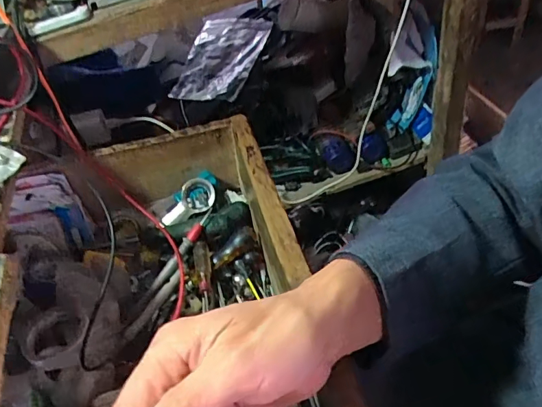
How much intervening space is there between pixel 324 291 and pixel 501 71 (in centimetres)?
175.3

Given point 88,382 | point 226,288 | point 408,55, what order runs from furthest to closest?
point 408,55 → point 226,288 → point 88,382

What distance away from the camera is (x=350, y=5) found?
33.41 inches

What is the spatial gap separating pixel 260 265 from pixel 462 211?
21.0cm

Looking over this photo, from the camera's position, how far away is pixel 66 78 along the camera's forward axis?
762mm

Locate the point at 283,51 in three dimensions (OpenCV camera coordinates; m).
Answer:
(0.021, -0.289, 0.910)

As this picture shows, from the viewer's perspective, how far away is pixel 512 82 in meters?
1.776

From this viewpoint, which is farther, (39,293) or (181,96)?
(181,96)

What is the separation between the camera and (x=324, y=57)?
2.914ft

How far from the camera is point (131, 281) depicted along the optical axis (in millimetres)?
477

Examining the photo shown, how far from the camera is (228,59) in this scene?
886 millimetres

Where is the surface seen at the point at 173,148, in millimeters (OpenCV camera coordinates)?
(-105, -59, 504)

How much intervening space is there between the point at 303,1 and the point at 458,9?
32.6 cm

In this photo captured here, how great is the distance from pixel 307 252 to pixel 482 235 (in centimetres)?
58.7

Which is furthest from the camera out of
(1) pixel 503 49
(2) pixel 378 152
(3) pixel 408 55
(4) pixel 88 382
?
(1) pixel 503 49

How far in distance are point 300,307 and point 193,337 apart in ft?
0.190

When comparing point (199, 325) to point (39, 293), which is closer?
point (199, 325)

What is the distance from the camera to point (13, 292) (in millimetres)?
282

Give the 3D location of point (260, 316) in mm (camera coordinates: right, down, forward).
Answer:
(-6, 58, 242)

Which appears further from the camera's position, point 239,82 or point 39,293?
point 239,82

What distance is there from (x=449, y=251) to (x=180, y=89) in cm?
66.3

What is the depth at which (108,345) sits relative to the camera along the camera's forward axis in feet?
1.358

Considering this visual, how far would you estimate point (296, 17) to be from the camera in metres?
0.916
